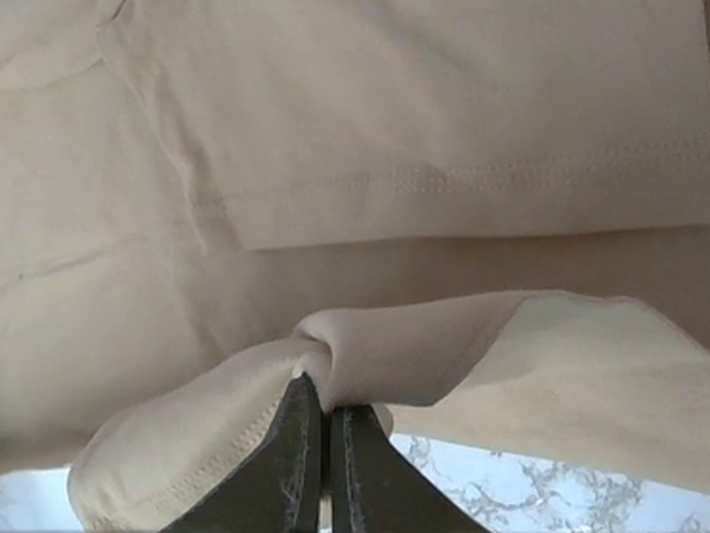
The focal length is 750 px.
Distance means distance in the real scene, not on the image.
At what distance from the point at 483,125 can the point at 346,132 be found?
0.150 ft

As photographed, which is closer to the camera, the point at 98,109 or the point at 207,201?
the point at 207,201

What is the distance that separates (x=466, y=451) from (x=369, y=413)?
0.521 feet

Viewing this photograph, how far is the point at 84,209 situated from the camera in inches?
13.43

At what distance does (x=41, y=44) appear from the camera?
313 millimetres

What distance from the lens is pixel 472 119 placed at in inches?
8.35

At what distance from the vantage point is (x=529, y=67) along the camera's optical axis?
0.201m

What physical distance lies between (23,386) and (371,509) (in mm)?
386

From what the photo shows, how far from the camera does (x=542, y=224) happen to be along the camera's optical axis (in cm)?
21.0

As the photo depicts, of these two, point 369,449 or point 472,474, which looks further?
point 472,474

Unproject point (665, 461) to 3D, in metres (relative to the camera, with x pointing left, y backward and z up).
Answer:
(-0.077, -0.184, -0.048)

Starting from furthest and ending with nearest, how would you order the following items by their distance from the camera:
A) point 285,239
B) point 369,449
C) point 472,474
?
point 472,474 → point 285,239 → point 369,449

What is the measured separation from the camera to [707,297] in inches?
7.89

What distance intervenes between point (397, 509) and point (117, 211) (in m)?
0.274

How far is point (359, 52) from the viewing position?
22.4cm

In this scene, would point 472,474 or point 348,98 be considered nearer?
point 348,98

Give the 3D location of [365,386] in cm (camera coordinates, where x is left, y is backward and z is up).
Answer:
(-0.2, -13.5, -2.2)

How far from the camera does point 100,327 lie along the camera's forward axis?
0.362 metres

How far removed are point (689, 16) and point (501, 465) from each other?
159mm

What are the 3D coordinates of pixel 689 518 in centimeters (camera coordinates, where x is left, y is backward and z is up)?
(-10.6, -23.4, -8.0)

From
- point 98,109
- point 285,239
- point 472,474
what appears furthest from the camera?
point 98,109

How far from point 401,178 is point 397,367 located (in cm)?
9.9

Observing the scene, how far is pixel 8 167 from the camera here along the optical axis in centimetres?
36.0
